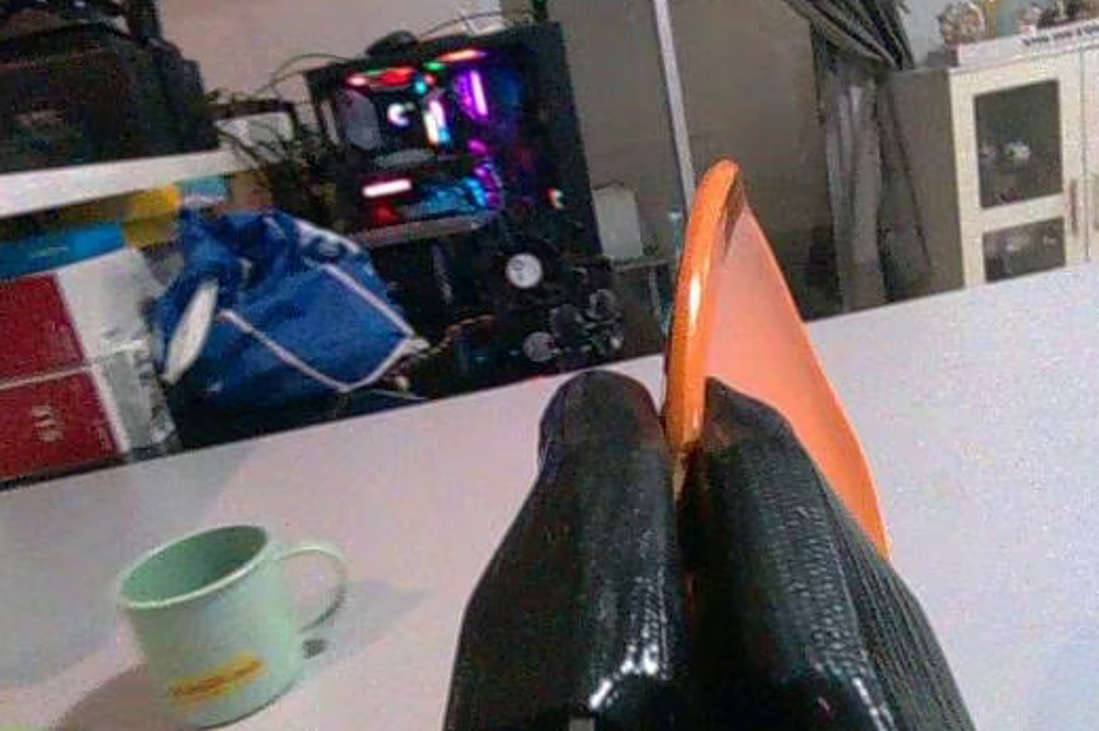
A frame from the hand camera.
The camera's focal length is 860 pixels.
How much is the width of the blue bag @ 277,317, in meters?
The blue bag @ 277,317: about 0.260 meters.
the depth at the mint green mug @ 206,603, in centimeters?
About 41.1 centimeters.
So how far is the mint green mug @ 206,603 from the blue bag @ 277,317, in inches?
Looks like 23.5 inches.
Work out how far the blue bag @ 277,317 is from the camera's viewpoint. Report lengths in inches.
37.9 inches from the camera.
